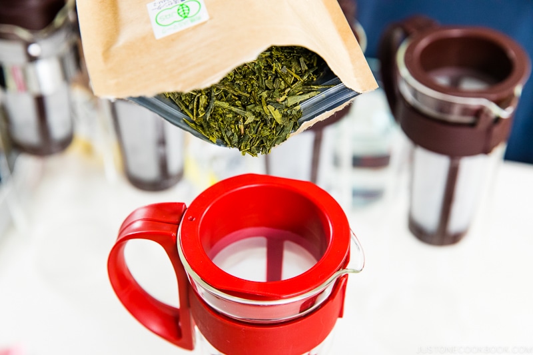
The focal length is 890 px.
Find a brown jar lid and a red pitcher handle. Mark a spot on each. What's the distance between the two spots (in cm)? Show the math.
Brown jar lid: pixel (468, 56), depth ≈ 61.6 cm
Red pitcher handle: pixel (131, 290), depth ≈ 47.2 cm
Difference in the image plane ≈ 25.6 cm
Depth difference = 61.6 - 47.2 = 14.4 cm
Straight-line distance = sqrt(difference in the image plane^2 + depth difference^2) = sqrt(25.6^2 + 14.4^2) = 29.4 cm
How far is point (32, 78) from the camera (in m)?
0.613
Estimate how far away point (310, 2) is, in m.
0.439
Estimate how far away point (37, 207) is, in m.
0.649
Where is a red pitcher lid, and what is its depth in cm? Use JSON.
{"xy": [266, 214], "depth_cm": 48.2}
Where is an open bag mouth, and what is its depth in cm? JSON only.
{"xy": [308, 106], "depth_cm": 44.7}
